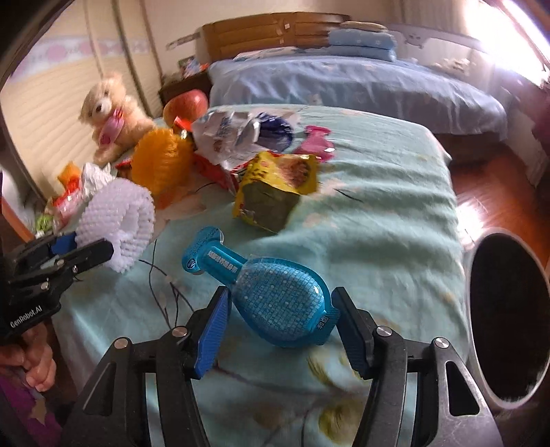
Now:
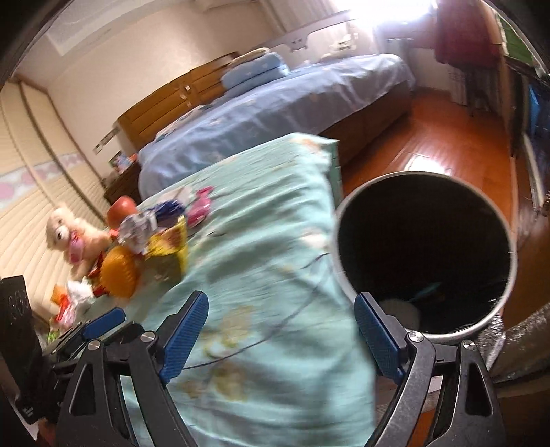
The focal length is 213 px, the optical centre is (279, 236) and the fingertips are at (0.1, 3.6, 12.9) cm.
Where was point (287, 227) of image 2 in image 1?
[445, 241]
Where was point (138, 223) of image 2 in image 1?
[234, 124]
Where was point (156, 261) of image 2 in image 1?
[259, 191]
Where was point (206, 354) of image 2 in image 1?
[317, 375]
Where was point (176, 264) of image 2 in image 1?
[284, 208]
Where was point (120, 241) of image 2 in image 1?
[184, 136]
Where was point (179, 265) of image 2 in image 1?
[287, 212]
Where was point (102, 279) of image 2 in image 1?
[131, 174]
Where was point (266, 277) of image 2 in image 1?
[419, 293]
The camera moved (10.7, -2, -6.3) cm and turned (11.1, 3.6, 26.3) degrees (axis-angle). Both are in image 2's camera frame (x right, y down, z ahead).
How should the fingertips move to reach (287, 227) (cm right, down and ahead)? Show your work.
In image 1: (445, 241)
Lens distortion: too large to triangulate
Depth ≈ 20.4 cm
Right of the camera = (x - centre x) × depth / focal length = (287 - 279) × 20.4 / 213 = 0.8 cm
Down from the camera = (y - centre y) × depth / focal length = (227 - 236) × 20.4 / 213 = -0.9 cm
Offset = (right, down, depth) - fingertips = (0.8, -0.9, 20.4) - (0.1, 3.6, 12.9) = (0.7, -4.5, 7.5) cm
Between the fingers? no
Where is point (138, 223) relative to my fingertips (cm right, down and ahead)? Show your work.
In image 1: (234, 124)
Lens distortion: too large to triangulate
Depth ≈ 23.6 cm
Right of the camera ≈ -18.6 cm
Down from the camera ≈ -1.7 cm
Offset = (right, down, depth) - fingertips = (-18.6, -1.7, 23.6) - (0.1, 3.6, 12.9) = (-18.7, -5.3, 10.7) cm
Between the fingers? no
